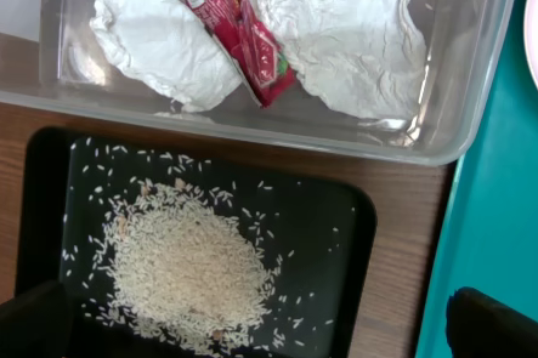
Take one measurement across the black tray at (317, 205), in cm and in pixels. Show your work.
Actual size: about 27.6 cm
Edges: (19, 238), (357, 304)
Size in pixels = sqrt((357 - 19)^2 + (304 - 238)^2) = 344 px
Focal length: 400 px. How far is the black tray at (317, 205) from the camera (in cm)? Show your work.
Depth = focal length * actual size / size in pixels = 400 * 27.6 / 344 = 32.1 cm
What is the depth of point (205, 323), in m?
0.33
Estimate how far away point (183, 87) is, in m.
0.29
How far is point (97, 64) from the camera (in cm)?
32.7
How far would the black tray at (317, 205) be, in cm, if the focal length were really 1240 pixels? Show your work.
Depth = focal length * actual size / size in pixels = 1240 * 27.6 / 344 = 99.5 cm
